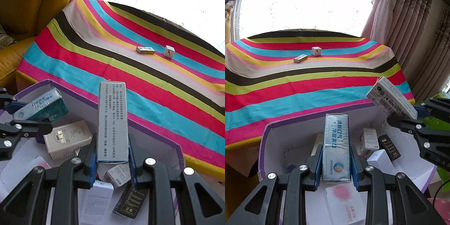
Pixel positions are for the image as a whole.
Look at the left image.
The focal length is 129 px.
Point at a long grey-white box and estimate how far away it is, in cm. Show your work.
Pixel: (113, 121)
Endpoints: (98, 121), (127, 122)
Apparent size = √((127 − 98)² + (122 − 121)²) = 29 px
Actual size ≈ 2.3 cm
Depth = focal length × actual size / apparent size = 129 × 2.3 / 29 = 10.2 cm
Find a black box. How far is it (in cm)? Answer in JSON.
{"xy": [130, 201], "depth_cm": 18.4}
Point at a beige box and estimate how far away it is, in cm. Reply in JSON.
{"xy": [67, 138], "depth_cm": 22.3}
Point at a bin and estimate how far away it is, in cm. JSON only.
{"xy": [178, 150], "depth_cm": 19.6}
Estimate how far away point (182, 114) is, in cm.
29.4
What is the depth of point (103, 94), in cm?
11.4
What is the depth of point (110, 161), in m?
0.088
